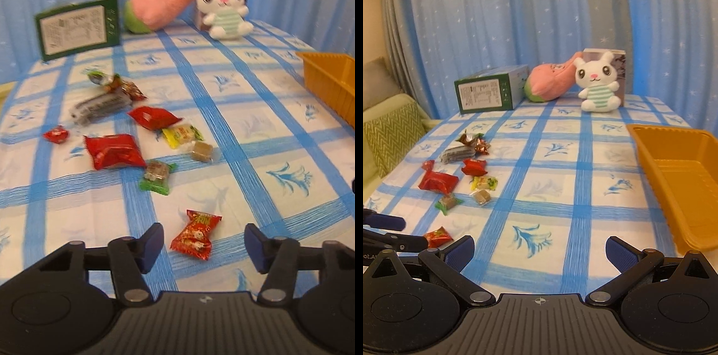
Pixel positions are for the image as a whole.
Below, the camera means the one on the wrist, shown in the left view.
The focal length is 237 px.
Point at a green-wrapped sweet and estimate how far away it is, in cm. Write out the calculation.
Location: (156, 175)
Edges: (153, 191), (160, 161)
Apparent size = √((160 - 153)² + (191 - 161)²) = 31 px
Actual size ≈ 3.2 cm
Distance = focal length · actual size / apparent size = 237 · 3.2 / 31 = 24.5 cm
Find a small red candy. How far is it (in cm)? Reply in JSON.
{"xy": [196, 238], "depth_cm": 18.9}
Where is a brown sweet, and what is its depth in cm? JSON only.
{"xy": [202, 153], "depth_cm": 26.3}
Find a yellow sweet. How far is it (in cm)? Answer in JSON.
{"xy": [182, 133], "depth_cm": 27.8}
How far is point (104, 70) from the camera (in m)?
0.391
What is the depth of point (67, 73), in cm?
38.5
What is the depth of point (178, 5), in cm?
51.8
